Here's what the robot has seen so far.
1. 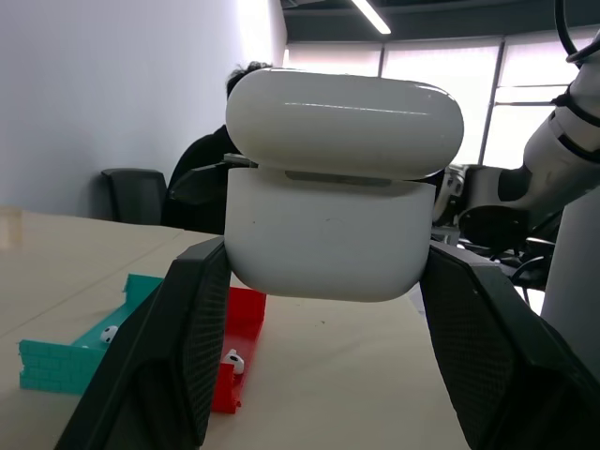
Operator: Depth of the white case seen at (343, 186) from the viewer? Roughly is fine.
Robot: 9 cm
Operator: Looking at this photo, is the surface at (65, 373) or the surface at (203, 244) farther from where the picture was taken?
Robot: The surface at (65, 373)
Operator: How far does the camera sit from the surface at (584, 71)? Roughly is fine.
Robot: 27 cm
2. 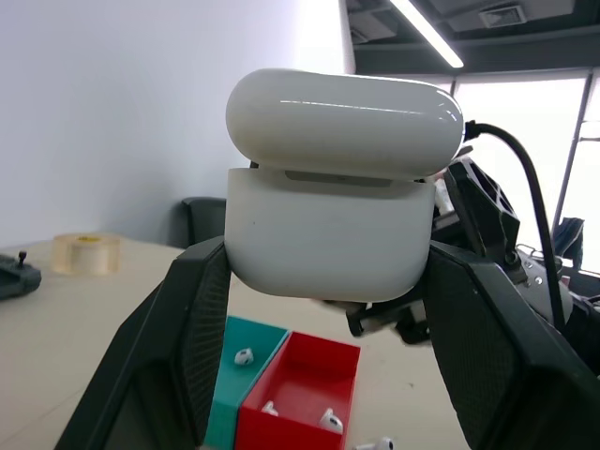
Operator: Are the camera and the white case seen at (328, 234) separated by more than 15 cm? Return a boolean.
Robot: False
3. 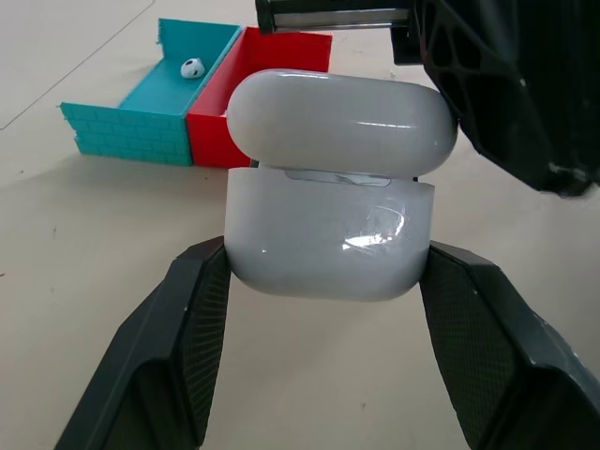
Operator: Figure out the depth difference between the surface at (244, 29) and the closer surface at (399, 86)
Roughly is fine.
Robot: 26 cm
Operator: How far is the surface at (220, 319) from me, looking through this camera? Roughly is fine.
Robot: 8 cm
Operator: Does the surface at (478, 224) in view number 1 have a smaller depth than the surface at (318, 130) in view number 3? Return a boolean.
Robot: False
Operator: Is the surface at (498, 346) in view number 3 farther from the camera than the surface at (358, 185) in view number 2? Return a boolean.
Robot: False
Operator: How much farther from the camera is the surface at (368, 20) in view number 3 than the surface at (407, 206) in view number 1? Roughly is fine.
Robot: 2 cm
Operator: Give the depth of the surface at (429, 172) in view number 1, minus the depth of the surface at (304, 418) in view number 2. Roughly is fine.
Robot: -25 cm
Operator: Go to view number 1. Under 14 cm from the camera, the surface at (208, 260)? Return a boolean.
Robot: True
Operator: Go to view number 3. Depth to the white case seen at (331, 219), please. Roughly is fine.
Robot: 8 cm
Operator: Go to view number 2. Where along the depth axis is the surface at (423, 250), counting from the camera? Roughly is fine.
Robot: 9 cm
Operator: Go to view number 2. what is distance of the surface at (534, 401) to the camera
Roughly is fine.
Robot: 6 cm
